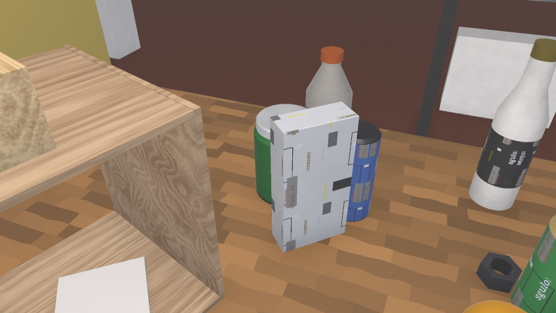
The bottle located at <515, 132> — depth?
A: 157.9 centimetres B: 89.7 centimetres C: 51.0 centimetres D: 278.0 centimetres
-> C
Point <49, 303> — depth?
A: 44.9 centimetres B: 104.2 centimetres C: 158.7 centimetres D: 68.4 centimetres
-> A
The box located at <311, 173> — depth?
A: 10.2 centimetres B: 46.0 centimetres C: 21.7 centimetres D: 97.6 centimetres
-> B
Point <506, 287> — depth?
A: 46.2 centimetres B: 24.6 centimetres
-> A
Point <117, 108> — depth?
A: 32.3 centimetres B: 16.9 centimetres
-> A
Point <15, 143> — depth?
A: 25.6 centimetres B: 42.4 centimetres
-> A
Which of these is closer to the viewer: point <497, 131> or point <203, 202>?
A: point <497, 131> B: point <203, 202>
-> B
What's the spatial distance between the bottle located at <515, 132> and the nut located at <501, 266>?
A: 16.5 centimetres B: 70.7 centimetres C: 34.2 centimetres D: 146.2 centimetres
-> A
